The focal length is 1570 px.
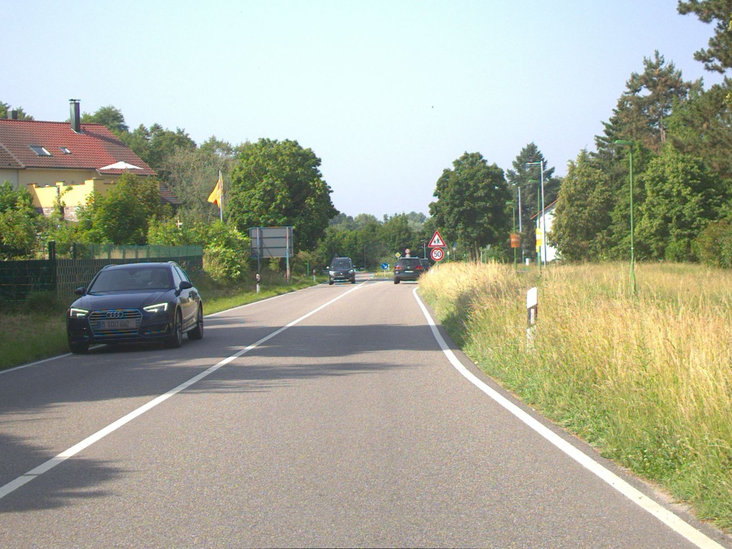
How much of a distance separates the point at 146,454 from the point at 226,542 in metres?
3.67

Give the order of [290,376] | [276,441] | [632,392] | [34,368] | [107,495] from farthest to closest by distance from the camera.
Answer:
[34,368]
[290,376]
[276,441]
[632,392]
[107,495]

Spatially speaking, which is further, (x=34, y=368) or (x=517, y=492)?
(x=34, y=368)

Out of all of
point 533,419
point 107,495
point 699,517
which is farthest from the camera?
point 533,419

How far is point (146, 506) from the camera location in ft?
30.6

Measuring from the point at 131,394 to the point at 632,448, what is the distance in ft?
22.8

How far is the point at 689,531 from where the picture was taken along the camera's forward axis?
8.54 meters

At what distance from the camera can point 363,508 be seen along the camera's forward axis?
9.30m

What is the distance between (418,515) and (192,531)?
136 cm

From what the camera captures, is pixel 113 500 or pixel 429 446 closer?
pixel 113 500

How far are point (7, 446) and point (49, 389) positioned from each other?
5.61 metres

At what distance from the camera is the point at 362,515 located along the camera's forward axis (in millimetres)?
8995

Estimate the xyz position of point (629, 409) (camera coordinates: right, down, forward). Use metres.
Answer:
(2.01, 1.02, 12.01)

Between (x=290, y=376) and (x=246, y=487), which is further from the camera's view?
(x=290, y=376)

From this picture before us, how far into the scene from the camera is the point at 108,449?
11.9 meters

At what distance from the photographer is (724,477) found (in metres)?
9.32

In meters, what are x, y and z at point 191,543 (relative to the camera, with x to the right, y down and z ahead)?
(-0.91, 1.39, 8.12)

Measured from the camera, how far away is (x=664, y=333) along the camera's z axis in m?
13.8

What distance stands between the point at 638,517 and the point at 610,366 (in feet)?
17.7

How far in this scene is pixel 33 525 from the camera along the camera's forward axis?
8725 mm

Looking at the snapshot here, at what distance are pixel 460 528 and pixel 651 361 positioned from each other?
179 inches

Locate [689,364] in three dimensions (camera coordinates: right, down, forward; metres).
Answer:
(2.34, 0.65, 11.39)

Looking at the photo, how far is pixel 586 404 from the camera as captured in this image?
13791 mm
